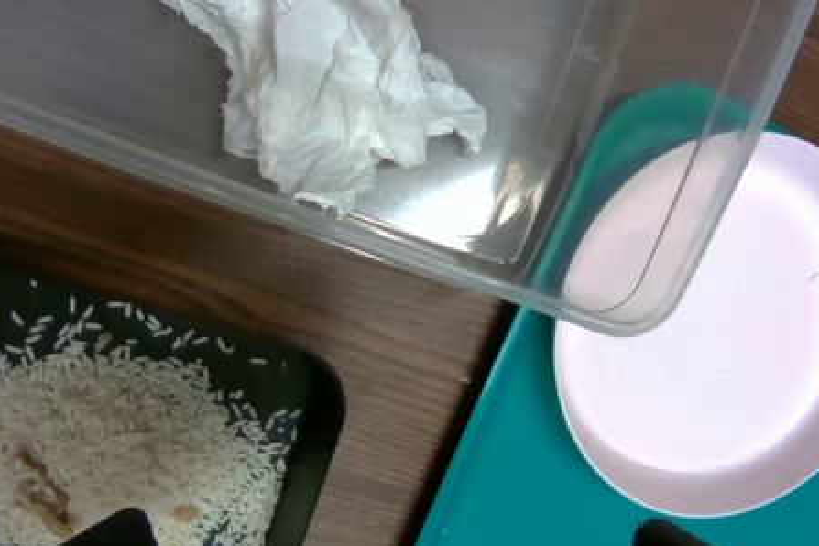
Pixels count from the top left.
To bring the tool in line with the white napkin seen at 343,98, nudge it left.
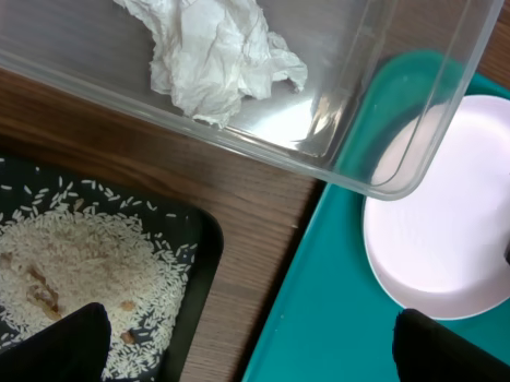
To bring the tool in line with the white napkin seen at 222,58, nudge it left.
